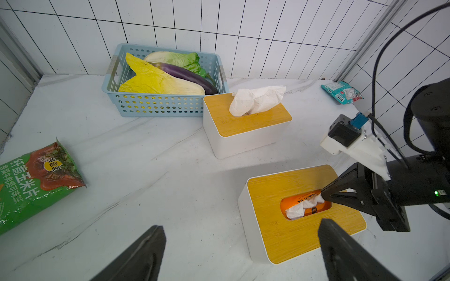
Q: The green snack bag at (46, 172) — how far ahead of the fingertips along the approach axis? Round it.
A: 6in
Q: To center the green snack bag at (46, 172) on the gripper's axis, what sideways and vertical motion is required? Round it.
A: 13in left; 3in down
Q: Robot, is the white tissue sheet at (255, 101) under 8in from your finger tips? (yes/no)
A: no
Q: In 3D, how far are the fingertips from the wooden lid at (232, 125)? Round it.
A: 11in
